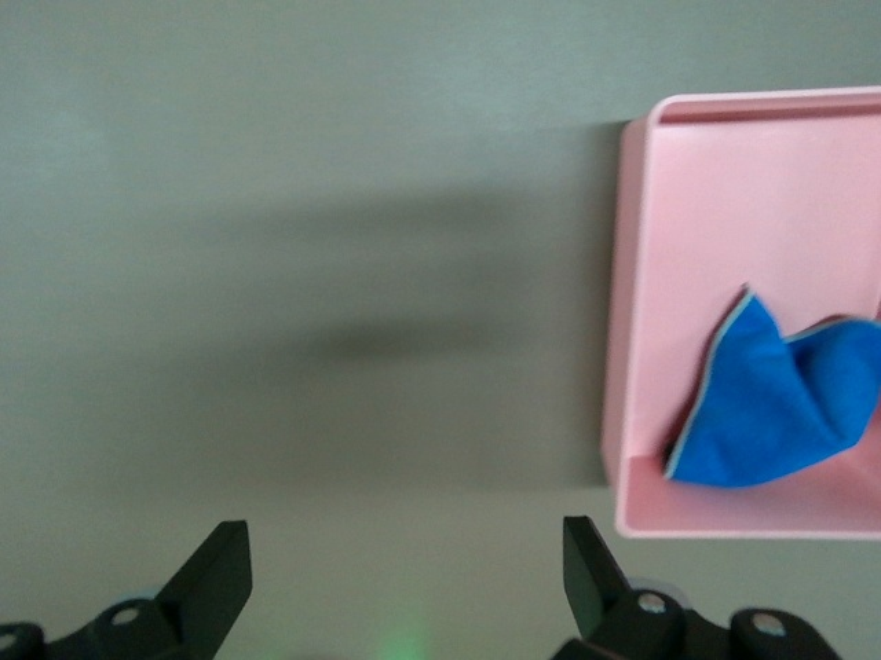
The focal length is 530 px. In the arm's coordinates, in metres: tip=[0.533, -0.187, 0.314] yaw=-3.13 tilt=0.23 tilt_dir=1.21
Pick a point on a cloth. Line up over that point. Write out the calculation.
Cloth: at (771, 399)
Going straight down, the gripper lands at: (457, 284)
Offset right in the picture ≈ 0.247 m
Offset up in the picture ≈ -0.076 m
Picture right, in the arm's axes = (cos(yaw), sin(yaw)) = (cos(-3.13), sin(-3.13)) = (-1.000, -0.012)
Picture up, in the arm's axes = (-sin(yaw), cos(yaw)) = (0.012, -1.000)
Move = offset right × picture right + offset up × picture up = 0.247 × (-1.000, -0.012) + (-0.076) × (0.012, -1.000) = (-0.248, 0.073) m
New position = tip + move = (0.533, -0.187) + (-0.248, 0.073) = (0.285, -0.114) m
Length of the move = √((-0.248)² + 0.073²) = 0.259 m
Lined up before the move (within 0.02 m)? 0.259 ≥ 0.02, so no
